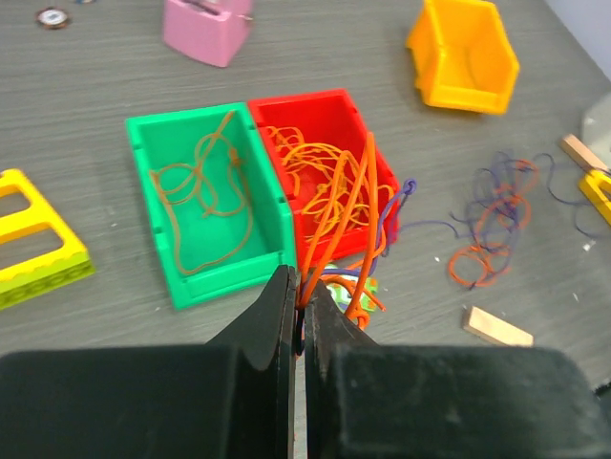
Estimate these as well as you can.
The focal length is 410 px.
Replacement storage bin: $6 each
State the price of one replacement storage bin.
$6
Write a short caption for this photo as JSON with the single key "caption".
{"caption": "A gripper holds tangled cords above open bins on a table."}
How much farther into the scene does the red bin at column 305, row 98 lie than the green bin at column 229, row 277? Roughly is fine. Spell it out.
sixty-nine millimetres
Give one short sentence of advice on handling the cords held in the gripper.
Lift them slowly so that any tangled strands can come free without snagging.
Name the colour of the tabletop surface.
Grey
